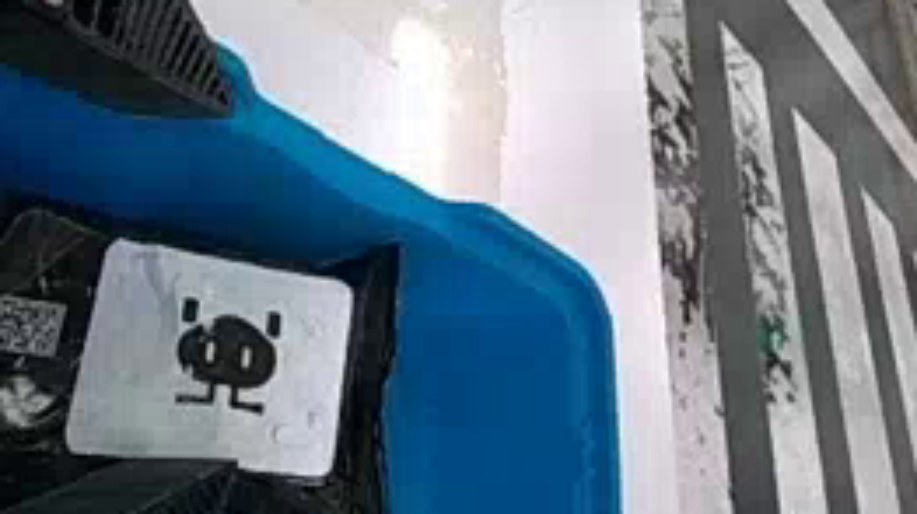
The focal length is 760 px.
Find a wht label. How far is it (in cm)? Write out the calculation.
Pixel: (218, 337)
Edges: (88, 345), (342, 376)
Size in pixels = √((342 - 88)² + (376 - 345)²) = 256 px
True size ≈ 6.5 cm
Distance = focal length × true size / size in pixels = 760 × 6.5 / 256 = 19.3 cm
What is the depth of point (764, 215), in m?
2.94
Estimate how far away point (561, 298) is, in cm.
28.2
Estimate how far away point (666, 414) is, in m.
0.46
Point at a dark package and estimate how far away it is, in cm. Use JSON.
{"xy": [64, 386], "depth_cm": 16.8}
